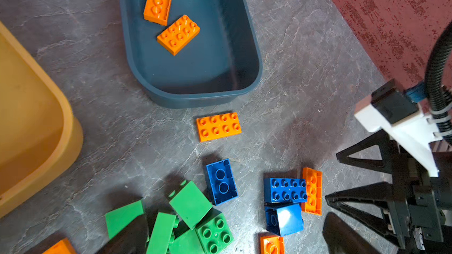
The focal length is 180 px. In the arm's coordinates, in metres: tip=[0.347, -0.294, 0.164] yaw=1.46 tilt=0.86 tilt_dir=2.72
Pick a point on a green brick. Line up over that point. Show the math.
Green brick: at (189, 203)
Going straight down, the gripper lands at: (196, 206)
Error right in the image ≈ -0.009 m
Error up in the image ≈ 0.004 m
Image right, in the arm's axes = (cos(yaw), sin(yaw)) = (cos(1.46), sin(1.46)) = (0.111, 0.994)
Image up, in the arm's axes = (-sin(yaw), cos(yaw)) = (-0.994, 0.111)
Move = error right * image right + error up * image up = -0.009 * (0.111, 0.994) + 0.004 * (-0.994, 0.111) = (-0.005, -0.009) m
Goal = tip + move = (0.347, -0.294) + (-0.005, -0.009) = (0.342, -0.303) m
Length of the move = sqrt((-0.005)^2 + (-0.009)^2) = 0.010 m
Lined up already (within 0.02 m)? 0.010 < 0.02, so yes
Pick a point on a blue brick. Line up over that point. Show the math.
Blue brick: at (220, 184)
Going straight down, the gripper lands at: (196, 206)
Error right in the image ≈ 0.033 m
Error up in the image ≈ 0.024 m
Image right, in the arm's axes = (cos(yaw), sin(yaw)) = (cos(1.46), sin(1.46)) = (0.111, 0.994)
Image up, in the arm's axes = (-sin(yaw), cos(yaw)) = (-0.994, 0.111)
Move = error right * image right + error up * image up = 0.033 * (0.111, 0.994) + 0.024 * (-0.994, 0.111) = (-0.020, 0.035) m
Goal = tip + move = (0.347, -0.294) + (-0.020, 0.035) = (0.327, -0.259) m
Length of the move = sqrt((-0.020)^2 + 0.035^2) = 0.040 m
Lined up already (within 0.02 m)? 0.040 >= 0.02, so no
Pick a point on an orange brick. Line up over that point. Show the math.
Orange brick: at (215, 127)
Going straight down, the gripper lands at: (196, 206)
Error right in the image ≈ 0.023 m
Error up in the image ≈ 0.097 m
Image right, in the arm's axes = (cos(yaw), sin(yaw)) = (cos(1.46), sin(1.46)) = (0.111, 0.994)
Image up, in the arm's axes = (-sin(yaw), cos(yaw)) = (-0.994, 0.111)
Move = error right * image right + error up * image up = 0.023 * (0.111, 0.994) + 0.097 * (-0.994, 0.111) = (-0.094, 0.034) m
Goal = tip + move = (0.347, -0.294) + (-0.094, 0.034) = (0.253, -0.260) m
Length of the move = sqrt((-0.094)^2 + 0.034^2) = 0.100 m
Lined up already (within 0.02 m)? 0.100 >= 0.02, so no
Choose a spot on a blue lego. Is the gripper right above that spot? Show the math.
Blue lego: at (284, 220)
Going straight down, the gripper lands at: (196, 206)
Error right in the image ≈ 0.117 m
Error up in the image ≈ -0.019 m
Image right, in the arm's axes = (cos(yaw), sin(yaw)) = (cos(1.46), sin(1.46)) = (0.111, 0.994)
Image up, in the arm's axes = (-sin(yaw), cos(yaw)) = (-0.994, 0.111)
Move = error right * image right + error up * image up = 0.117 * (0.111, 0.994) + (-0.019) * (-0.994, 0.111) = (0.032, 0.114) m
Goal = tip + move = (0.347, -0.294) + (0.032, 0.114) = (0.379, -0.180) m
Length of the move = sqrt(0.032^2 + 0.114^2) = 0.118 m
Lined up (within 0.02 m)? 0.118 >= 0.02, so no
